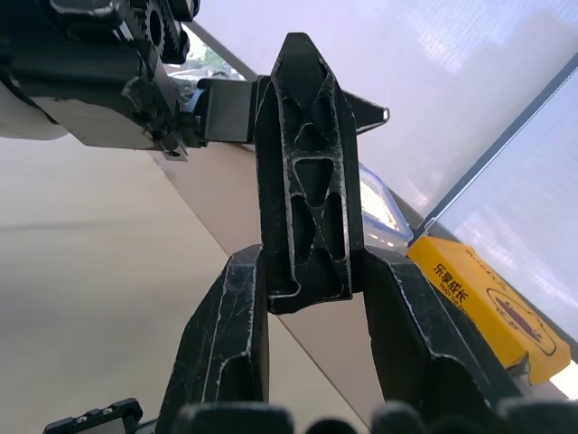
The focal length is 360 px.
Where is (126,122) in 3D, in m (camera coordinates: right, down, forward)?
(-0.053, -0.030, 0.114)

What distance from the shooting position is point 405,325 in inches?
2.60

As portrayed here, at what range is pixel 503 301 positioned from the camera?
0.471 metres

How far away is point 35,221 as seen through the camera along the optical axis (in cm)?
27.5

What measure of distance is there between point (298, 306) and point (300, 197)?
3.1 centimetres

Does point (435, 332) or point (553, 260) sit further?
point (553, 260)

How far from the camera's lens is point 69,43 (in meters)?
0.093

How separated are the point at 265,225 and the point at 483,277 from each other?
50.0 centimetres

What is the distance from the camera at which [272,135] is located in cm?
10.8

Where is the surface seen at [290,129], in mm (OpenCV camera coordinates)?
(0, -26, 106)

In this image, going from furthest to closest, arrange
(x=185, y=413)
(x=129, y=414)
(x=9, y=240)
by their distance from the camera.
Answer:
(x=9, y=240), (x=129, y=414), (x=185, y=413)

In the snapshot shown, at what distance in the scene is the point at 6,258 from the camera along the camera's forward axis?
0.789ft

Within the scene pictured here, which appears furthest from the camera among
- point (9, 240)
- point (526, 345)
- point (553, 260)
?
point (553, 260)

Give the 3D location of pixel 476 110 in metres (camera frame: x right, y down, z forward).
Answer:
(0.357, -0.203, 0.683)

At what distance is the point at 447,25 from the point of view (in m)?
0.702

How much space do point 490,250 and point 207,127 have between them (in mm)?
658

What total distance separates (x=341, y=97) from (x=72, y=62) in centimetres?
7.4

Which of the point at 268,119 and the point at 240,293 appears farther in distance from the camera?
the point at 268,119

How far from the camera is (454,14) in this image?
27.39 inches

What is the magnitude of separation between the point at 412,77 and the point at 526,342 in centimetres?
54.3

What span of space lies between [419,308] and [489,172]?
0.704m

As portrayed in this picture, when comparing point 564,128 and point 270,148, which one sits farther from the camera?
point 564,128

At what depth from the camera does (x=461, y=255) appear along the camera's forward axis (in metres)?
0.534
